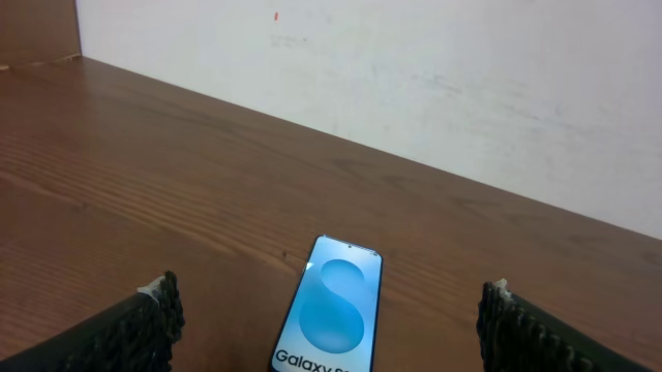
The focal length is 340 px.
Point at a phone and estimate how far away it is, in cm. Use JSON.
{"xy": [325, 344], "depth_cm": 25.8}
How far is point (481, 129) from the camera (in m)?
0.569
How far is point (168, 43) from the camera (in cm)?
58.2
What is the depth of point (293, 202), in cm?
41.5
